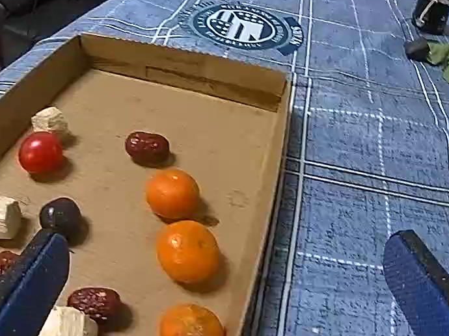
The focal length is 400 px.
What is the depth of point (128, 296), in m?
0.204
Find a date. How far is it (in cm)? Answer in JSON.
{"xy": [148, 149], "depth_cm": 27.7}
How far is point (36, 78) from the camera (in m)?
0.310
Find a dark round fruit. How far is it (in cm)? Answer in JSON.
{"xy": [60, 216], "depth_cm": 21.7}
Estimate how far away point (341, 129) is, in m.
0.349
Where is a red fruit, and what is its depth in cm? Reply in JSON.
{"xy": [39, 152], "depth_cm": 25.0}
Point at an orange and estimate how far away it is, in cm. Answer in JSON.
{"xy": [190, 331], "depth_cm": 16.9}
